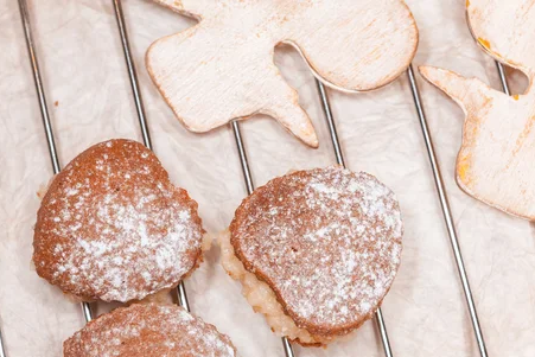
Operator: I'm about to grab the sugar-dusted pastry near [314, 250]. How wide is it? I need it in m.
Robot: 0.060
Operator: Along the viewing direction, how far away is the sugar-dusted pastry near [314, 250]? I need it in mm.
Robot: 427
